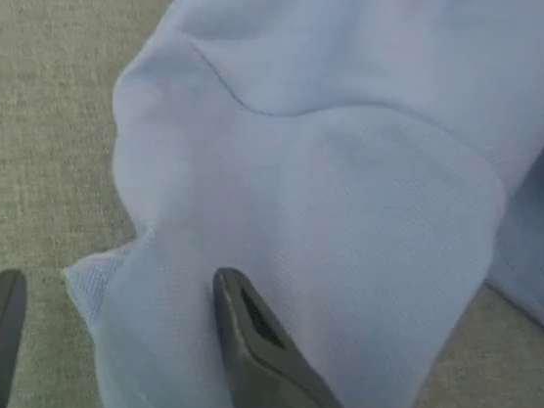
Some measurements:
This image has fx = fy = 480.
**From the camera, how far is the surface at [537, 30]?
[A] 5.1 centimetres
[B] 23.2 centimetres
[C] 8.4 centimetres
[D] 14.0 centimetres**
[D] 14.0 centimetres

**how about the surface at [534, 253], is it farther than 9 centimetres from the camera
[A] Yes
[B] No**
[A] Yes

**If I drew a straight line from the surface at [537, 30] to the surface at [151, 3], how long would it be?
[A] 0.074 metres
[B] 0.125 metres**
[B] 0.125 metres

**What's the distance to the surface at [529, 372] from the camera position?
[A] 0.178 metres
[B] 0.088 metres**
[A] 0.178 metres

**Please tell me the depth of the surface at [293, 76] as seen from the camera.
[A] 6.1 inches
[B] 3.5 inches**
[A] 6.1 inches

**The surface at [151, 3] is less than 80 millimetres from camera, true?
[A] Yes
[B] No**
[B] No

